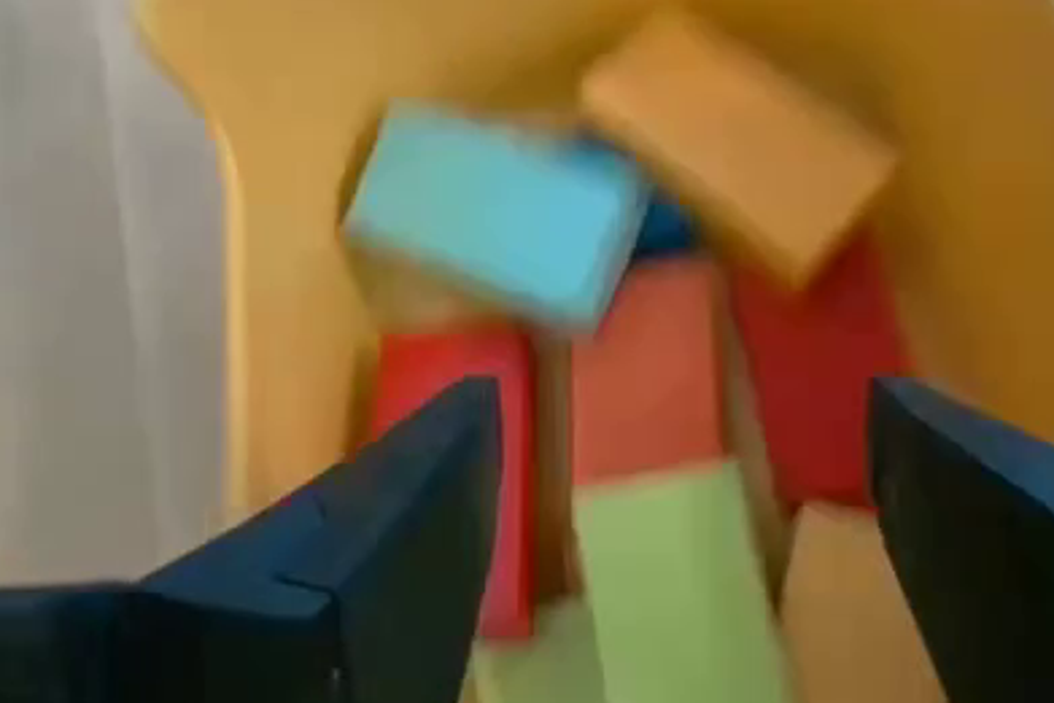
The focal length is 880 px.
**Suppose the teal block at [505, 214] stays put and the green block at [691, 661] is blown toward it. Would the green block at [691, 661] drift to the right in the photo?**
No.

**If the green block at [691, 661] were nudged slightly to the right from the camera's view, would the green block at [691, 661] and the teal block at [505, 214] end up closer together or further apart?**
Further apart.

